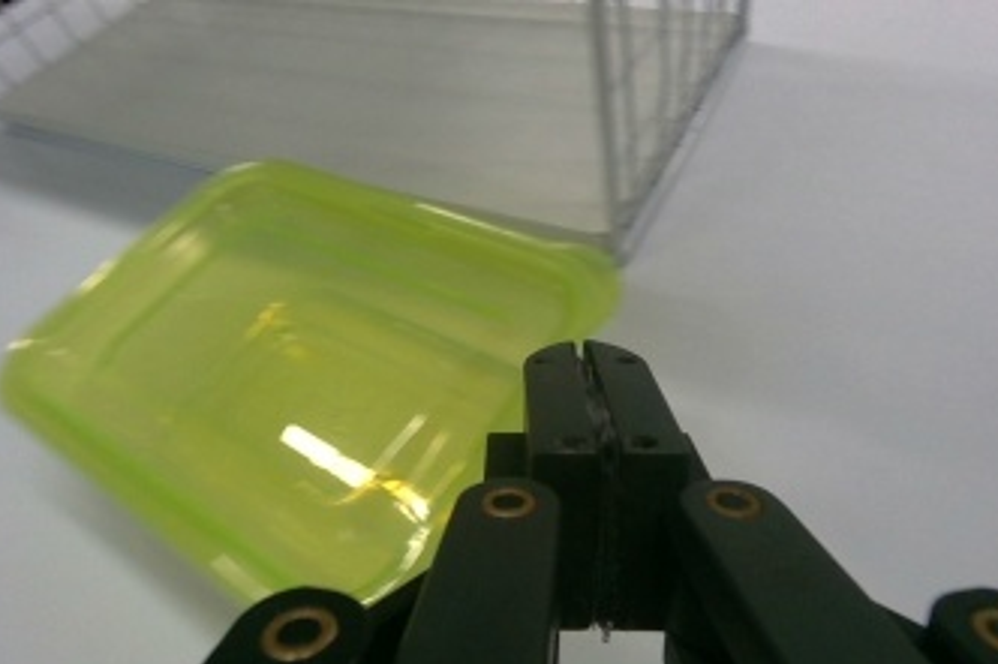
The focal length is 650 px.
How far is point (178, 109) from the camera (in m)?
0.331
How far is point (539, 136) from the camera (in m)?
0.260
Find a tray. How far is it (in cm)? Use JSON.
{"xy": [296, 374], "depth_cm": 22.8}
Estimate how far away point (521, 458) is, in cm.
8.9
